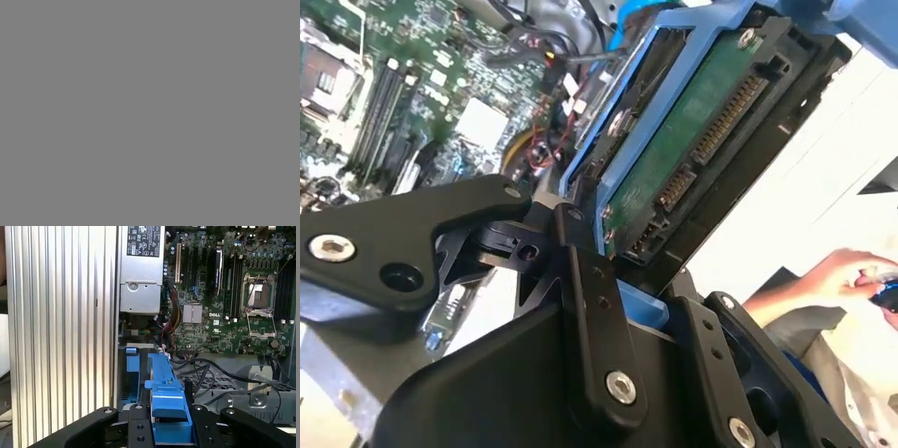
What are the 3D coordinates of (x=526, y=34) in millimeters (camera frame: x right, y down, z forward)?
(-75, -195, 372)

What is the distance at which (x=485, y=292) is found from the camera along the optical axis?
1.127 ft

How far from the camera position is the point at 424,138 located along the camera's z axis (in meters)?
0.418

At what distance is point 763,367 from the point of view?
0.315ft

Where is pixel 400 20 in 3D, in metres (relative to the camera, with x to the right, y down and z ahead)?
(-0.198, -0.205, 0.363)

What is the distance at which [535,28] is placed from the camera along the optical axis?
37.1cm

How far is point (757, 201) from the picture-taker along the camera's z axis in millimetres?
497

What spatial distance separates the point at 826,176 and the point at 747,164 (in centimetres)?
47.2

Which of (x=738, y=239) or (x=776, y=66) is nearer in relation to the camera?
(x=776, y=66)

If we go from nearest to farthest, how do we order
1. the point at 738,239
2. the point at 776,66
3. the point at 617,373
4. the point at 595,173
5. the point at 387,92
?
the point at 617,373 < the point at 776,66 < the point at 595,173 < the point at 387,92 < the point at 738,239

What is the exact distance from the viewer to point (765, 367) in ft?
0.314

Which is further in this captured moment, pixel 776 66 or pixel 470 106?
pixel 470 106

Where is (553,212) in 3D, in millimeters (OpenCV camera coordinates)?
(-14, -4, 110)

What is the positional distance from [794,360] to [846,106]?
794mm

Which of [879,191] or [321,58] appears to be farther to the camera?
[879,191]

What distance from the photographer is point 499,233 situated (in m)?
0.098

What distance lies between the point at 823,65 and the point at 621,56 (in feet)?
0.759

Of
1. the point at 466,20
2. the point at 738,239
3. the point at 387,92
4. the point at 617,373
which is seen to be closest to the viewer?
the point at 617,373

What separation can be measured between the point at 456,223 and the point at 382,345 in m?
0.030

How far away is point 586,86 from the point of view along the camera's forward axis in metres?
0.339

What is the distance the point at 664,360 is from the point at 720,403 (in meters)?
0.017

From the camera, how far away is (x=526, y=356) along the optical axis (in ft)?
0.223

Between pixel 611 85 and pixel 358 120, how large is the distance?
0.979 feet
